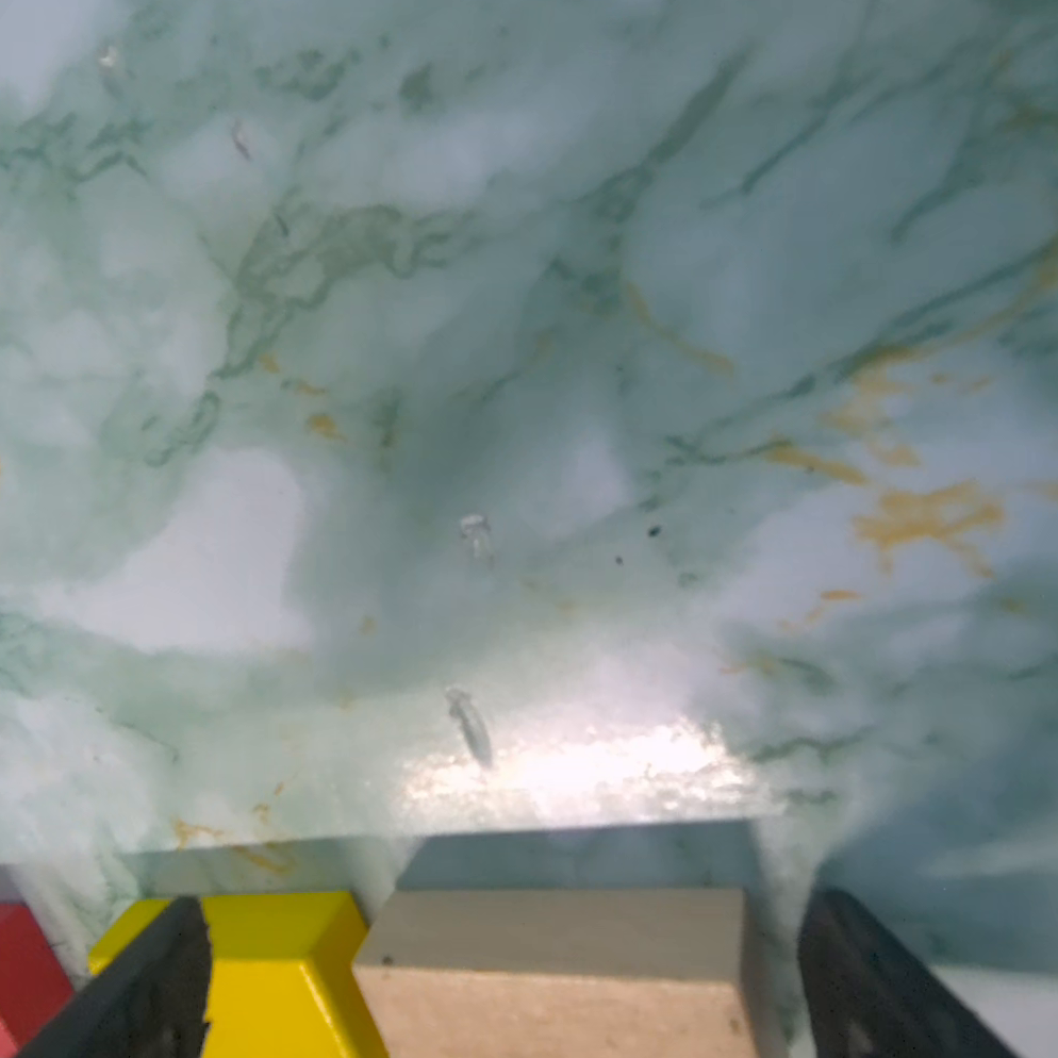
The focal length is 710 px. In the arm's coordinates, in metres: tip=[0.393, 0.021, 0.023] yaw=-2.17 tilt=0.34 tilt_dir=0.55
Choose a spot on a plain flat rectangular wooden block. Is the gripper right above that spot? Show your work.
Plain flat rectangular wooden block: pixel (568, 1011)
Going straight down, the gripper lands at: (527, 853)
Error right in the picture ≈ 0.010 m
Error up in the picture ≈ -0.009 m
Picture right, in the arm's axes = (cos(yaw), sin(yaw)) = (cos(-2.17), sin(-2.17)) = (-0.564, -0.826)
Picture up, in the arm's axes = (-sin(yaw), cos(yaw)) = (0.826, -0.564)
Move = error right × picture right + error up × picture up = 0.010 × (-0.564, -0.826) + (-0.009) × (0.826, -0.564) = (-0.013, -0.003) m
New position = tip + move = (0.393, 0.021) + (-0.013, -0.003) = (0.380, 0.018) m
Length of the move = √((-0.013)² + (-0.003)²) = 0.013 m
Lined up (within 0.02 m)? 0.013 < 0.02, so yes
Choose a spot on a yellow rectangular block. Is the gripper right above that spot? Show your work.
Yellow rectangular block: pixel (282, 999)
Going straight down, the gripper lands at: (527, 853)
Error right in the picture ≈ -0.037 m
Error up in the picture ≈ -0.027 m
Picture right, in the arm's axes = (cos(yaw), sin(yaw)) = (cos(-2.17), sin(-2.17)) = (-0.564, -0.826)
Picture up, in the arm's axes = (-sin(yaw), cos(yaw)) = (0.826, -0.564)
Move = error right × picture right + error up × picture up = -0.037 × (-0.564, -0.826) + (-0.027) × (0.826, -0.564) = (-0.001, 0.046) m
New position = tip + move = (0.393, 0.021) + (-0.001, 0.046) = (0.392, 0.067) m
Length of the move = √((-0.001)² + 0.046²) = 0.046 m
Lined up (within 0.02 m)? 0.046 ≥ 0.02, so no
